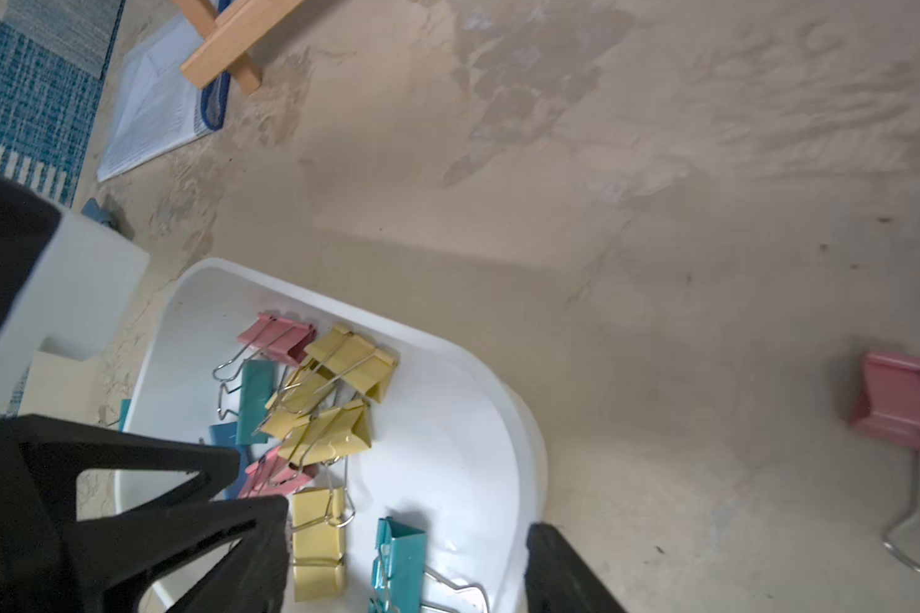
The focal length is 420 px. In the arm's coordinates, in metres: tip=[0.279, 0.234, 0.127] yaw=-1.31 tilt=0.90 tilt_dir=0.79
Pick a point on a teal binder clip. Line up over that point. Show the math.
Teal binder clip: pixel (397, 571)
Spot straight below the gripper: (540, 498)
Error right in the image: about -0.067 m
Error up in the image: about -0.035 m
Image right, in the arm's axes = (cos(yaw), sin(yaw)) = (cos(-1.31), sin(-1.31)) = (0.258, -0.966)
Image up, in the arm's axes = (-sin(yaw), cos(yaw)) = (0.966, 0.258)
Move = error right * image right + error up * image up = -0.067 * (0.258, -0.966) + (-0.035) * (0.966, 0.258) = (-0.051, 0.056) m
Target = tip + move = (0.279, 0.234) + (-0.051, 0.056) = (0.228, 0.290) m
Length of the move = sqrt((-0.051)^2 + 0.056^2) = 0.076 m
Lined up before the move (within 0.02 m)? 0.076 >= 0.02, so no
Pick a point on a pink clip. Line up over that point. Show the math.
Pink clip: pixel (281, 336)
Spot straight below the gripper: (540, 498)
Error right in the image: about -0.154 m
Error up in the image: about 0.082 m
Image right, in the arm's axes = (cos(yaw), sin(yaw)) = (cos(-1.31), sin(-1.31)) = (0.258, -0.966)
Image up, in the arm's axes = (-sin(yaw), cos(yaw)) = (0.966, 0.258)
Move = error right * image right + error up * image up = -0.154 * (0.258, -0.966) + 0.082 * (0.966, 0.258) = (0.039, 0.170) m
Target = tip + move = (0.279, 0.234) + (0.039, 0.170) = (0.318, 0.404) m
Length of the move = sqrt(0.039^2 + 0.170^2) = 0.174 m
Lined up before the move (within 0.02 m)? 0.174 >= 0.02, so no
